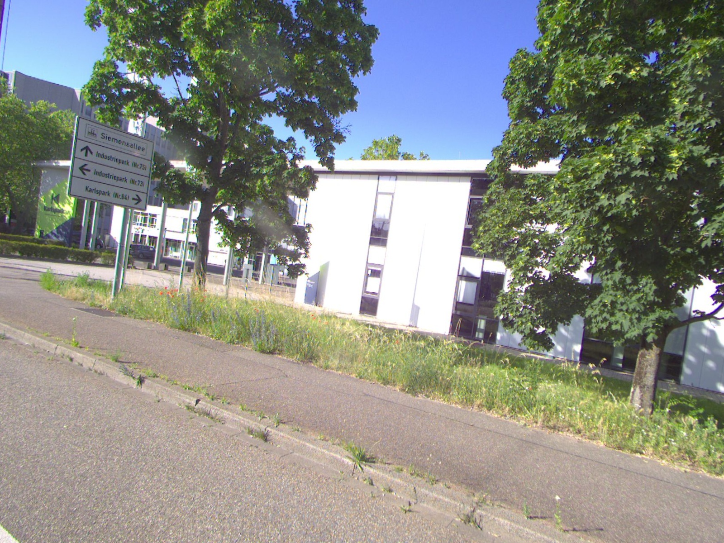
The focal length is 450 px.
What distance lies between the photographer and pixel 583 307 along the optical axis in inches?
349

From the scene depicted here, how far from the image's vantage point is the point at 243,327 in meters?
8.34

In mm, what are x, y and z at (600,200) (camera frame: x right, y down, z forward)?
(2729, -775, 5054)

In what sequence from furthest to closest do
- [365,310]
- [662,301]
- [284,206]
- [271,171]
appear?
1. [365,310]
2. [284,206]
3. [271,171]
4. [662,301]

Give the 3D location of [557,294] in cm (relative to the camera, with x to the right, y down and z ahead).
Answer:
(470, 53, 1059)

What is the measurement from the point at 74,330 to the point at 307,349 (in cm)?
388

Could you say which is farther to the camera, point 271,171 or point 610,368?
point 610,368

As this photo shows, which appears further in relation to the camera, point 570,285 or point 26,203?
point 26,203

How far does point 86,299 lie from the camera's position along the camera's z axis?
11.9m

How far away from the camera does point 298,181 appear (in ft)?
41.6

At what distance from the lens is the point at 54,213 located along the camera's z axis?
152 feet

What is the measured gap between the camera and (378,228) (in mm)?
29953

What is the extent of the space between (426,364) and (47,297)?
1053 centimetres

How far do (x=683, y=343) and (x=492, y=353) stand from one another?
7.37m

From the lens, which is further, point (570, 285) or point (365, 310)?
point (365, 310)

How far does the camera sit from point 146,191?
11.9 m

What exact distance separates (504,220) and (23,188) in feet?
183

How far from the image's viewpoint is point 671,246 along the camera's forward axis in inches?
295

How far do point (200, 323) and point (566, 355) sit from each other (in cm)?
1577

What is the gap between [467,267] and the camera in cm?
2171

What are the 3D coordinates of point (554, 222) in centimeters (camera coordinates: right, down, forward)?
(405, -98, 933)

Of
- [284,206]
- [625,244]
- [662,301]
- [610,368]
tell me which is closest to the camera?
[625,244]

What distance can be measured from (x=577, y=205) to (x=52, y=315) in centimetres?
948
